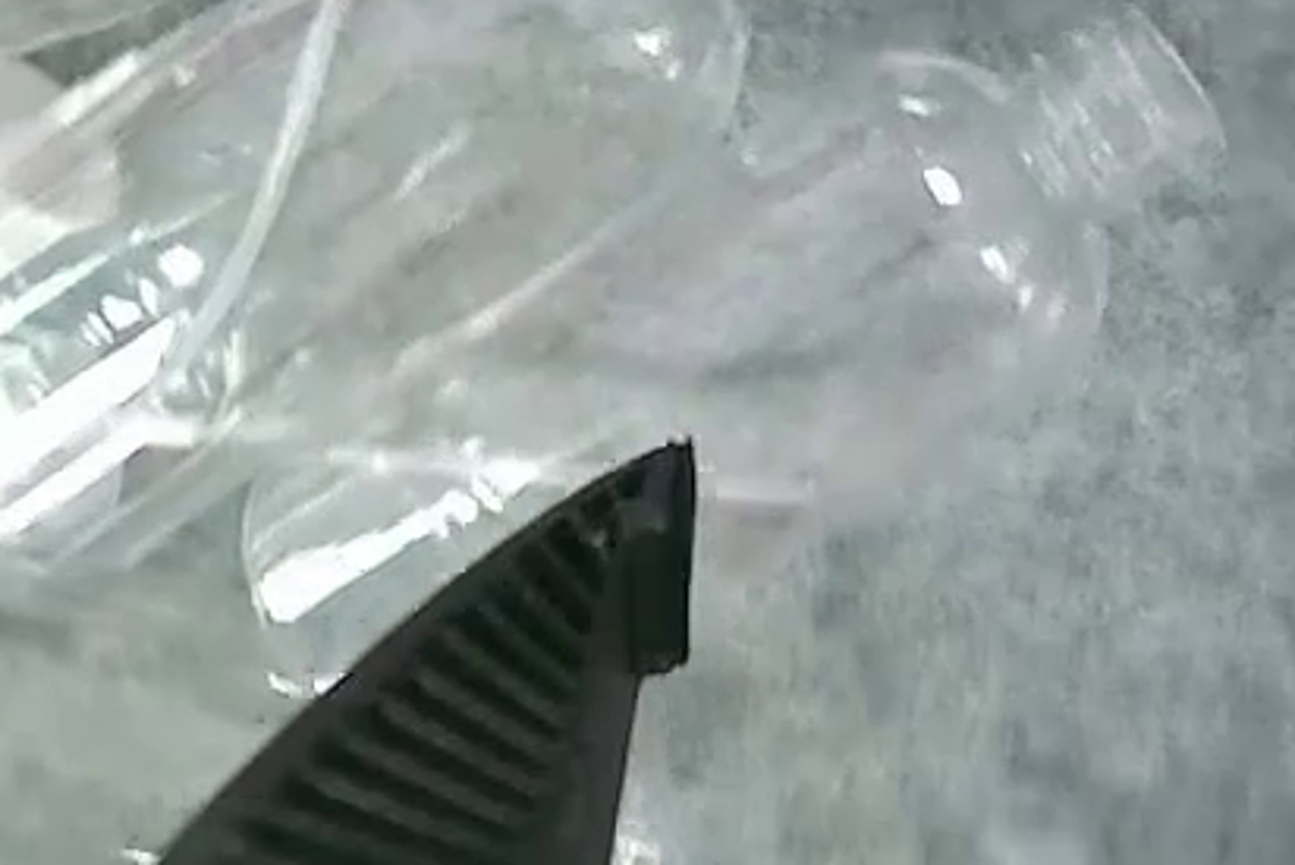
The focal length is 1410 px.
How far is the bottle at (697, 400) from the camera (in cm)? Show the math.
Physical size ≈ 14.8 cm
Edge pixels: (277, 671), (1192, 82)
Apparent size = √((1192 - 277)² + (671 - 82)²) = 1088 px
Distance from the camera = focal length · physical size / apparent size = 1410 · 14.8 / 1088 = 19.2 cm
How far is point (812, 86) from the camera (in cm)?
17.4
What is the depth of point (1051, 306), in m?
0.176
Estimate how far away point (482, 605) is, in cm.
10.7
